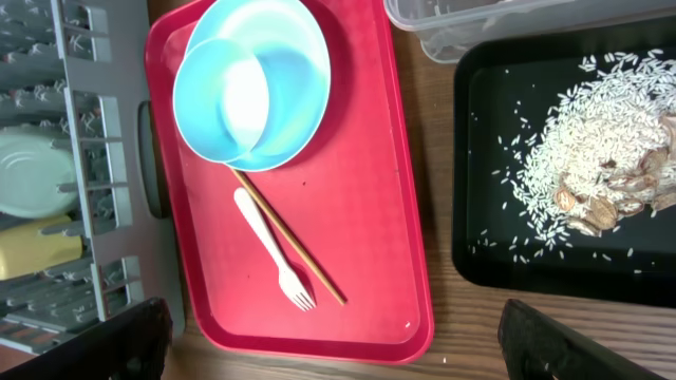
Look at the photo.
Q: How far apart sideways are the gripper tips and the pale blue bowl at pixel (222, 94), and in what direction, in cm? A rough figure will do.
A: About 13 cm to the left.
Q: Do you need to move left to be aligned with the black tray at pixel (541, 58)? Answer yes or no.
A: no
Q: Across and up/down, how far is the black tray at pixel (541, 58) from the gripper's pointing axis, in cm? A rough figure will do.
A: The sideways and vertical offset from the gripper's axis to the black tray at pixel (541, 58) is 16 cm to the right and 5 cm up.
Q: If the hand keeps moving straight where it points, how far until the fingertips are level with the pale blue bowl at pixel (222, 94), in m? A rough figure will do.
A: The pale blue bowl at pixel (222, 94) is 0.32 m ahead.
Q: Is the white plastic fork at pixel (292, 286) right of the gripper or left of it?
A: It's left for the white plastic fork at pixel (292, 286).
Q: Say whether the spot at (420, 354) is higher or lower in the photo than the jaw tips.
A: The spot at (420, 354) is lower in the photo.
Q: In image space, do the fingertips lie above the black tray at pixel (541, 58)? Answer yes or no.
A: No.
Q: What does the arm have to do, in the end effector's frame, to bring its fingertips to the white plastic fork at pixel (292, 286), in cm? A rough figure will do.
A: Measured from the fingertips in the gripper frame, the white plastic fork at pixel (292, 286) lies 5 cm to the left, 18 cm down and 22 cm forward.
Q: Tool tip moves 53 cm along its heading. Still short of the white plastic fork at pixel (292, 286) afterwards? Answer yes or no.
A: no
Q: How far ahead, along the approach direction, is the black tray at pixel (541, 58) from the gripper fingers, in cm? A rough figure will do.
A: Something like 21 cm.
